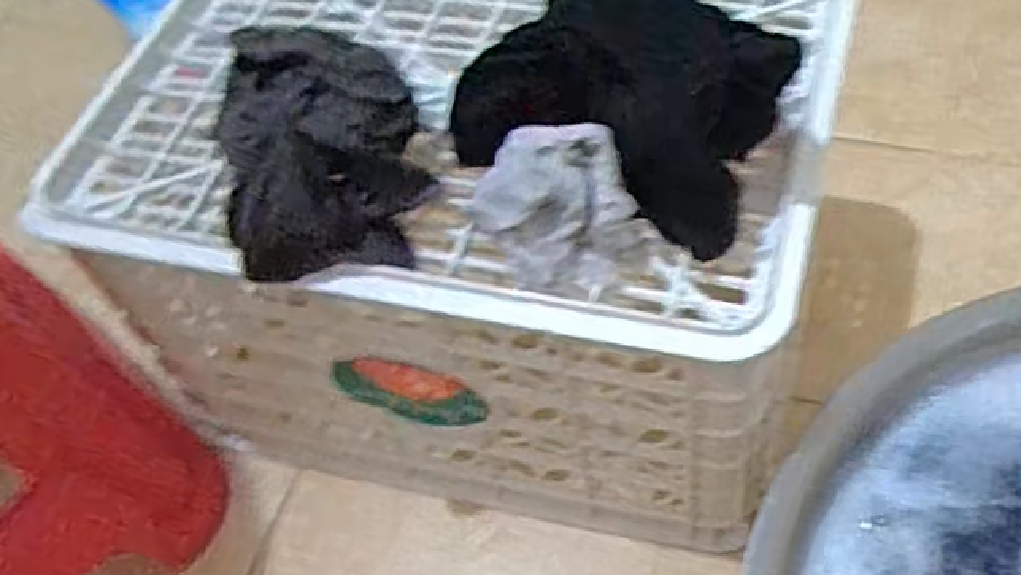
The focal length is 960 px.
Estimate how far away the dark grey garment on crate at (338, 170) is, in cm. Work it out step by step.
Edge pixels: (284, 25), (284, 283)
Real size ≈ 14.8 cm
Size in pixels = 283 − 25 = 258 px
Distance = focal length × real size / size in pixels = 960 × 14.8 / 258 = 55.1 cm
